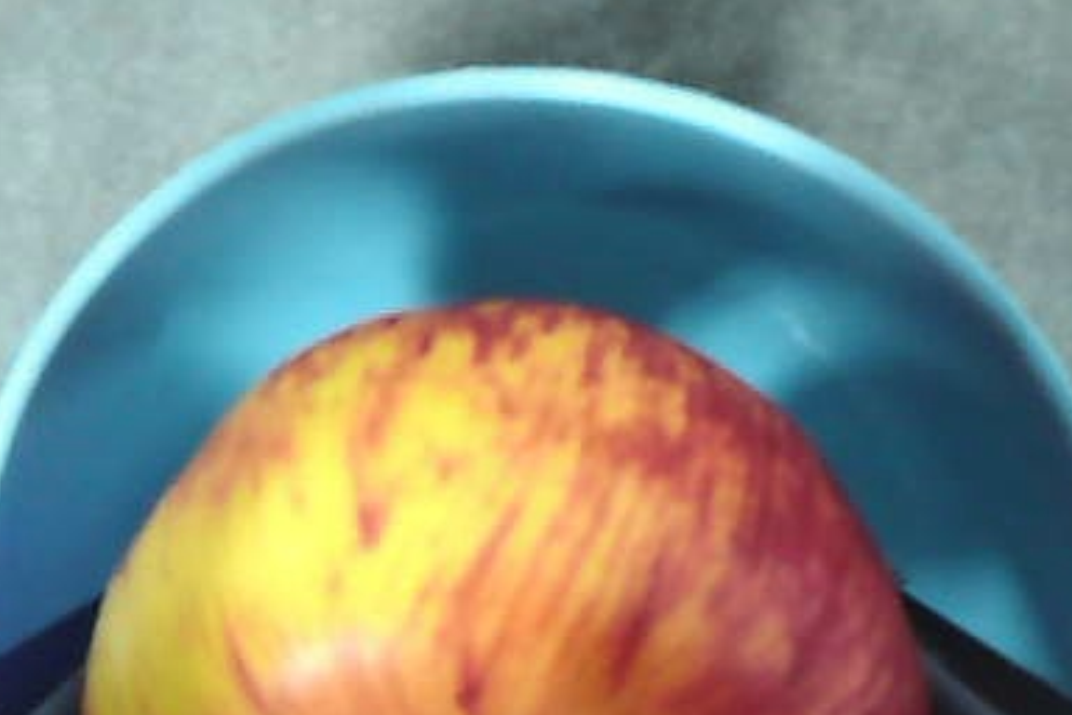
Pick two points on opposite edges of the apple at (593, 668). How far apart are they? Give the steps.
Real size ≈ 6.4 cm
Opposite edges: (87, 668), (922, 668)
Size in pixels = 922 - 87 = 835 px
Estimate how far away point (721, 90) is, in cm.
16.9
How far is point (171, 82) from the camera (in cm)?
17.8
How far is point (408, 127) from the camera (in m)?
0.126
